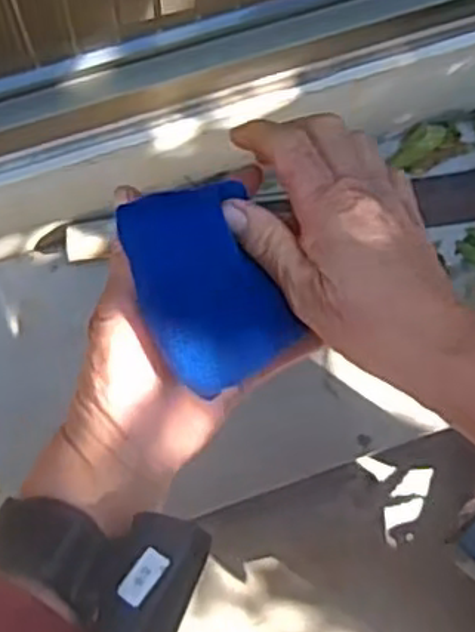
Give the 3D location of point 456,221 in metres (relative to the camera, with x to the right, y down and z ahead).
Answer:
(0.201, -0.087, 0.805)

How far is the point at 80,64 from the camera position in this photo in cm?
58.7

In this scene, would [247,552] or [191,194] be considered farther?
[247,552]

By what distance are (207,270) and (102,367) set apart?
2.70 inches

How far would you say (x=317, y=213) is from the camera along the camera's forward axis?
0.403m

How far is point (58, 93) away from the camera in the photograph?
0.606 meters

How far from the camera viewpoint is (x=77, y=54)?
580 millimetres

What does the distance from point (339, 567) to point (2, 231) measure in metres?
0.458

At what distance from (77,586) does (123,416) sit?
78 millimetres

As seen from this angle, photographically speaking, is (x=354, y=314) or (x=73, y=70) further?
(x=73, y=70)

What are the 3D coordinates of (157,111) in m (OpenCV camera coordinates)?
(-0.059, -0.151, 0.635)

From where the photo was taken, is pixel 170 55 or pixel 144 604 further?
pixel 170 55

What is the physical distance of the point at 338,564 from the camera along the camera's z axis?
870mm

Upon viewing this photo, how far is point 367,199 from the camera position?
40.8 cm

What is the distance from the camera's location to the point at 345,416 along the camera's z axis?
0.759m

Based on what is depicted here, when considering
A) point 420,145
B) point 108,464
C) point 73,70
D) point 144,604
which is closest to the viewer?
point 144,604

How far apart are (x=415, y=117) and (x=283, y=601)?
1.547 ft

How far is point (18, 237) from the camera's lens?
2.400ft

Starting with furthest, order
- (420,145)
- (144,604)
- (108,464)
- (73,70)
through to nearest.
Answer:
(420,145)
(73,70)
(108,464)
(144,604)

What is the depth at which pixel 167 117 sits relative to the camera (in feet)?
2.101

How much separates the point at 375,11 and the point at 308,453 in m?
0.367

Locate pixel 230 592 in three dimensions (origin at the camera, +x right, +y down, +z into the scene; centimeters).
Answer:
(-0.8, 26.4, 85.1)

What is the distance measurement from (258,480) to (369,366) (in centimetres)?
38.2
